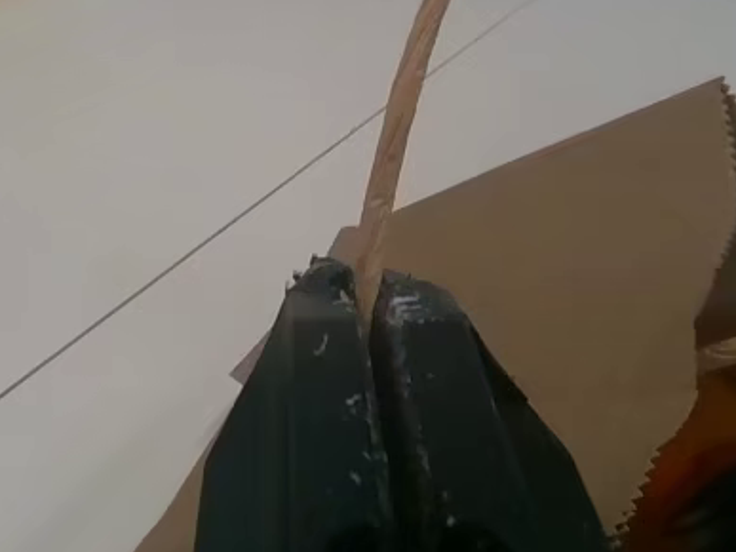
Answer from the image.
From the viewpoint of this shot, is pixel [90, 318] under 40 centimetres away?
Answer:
Yep.
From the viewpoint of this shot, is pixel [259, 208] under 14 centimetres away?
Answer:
Nope.
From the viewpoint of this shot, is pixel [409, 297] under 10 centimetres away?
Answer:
Yep.
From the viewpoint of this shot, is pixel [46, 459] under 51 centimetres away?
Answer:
Yep.
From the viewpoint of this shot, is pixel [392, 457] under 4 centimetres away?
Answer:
Nope.
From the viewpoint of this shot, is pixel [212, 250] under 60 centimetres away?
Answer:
Yep.
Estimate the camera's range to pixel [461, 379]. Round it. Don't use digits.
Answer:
Seven centimetres.
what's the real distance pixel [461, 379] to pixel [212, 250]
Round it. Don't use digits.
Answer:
Twenty-seven centimetres.
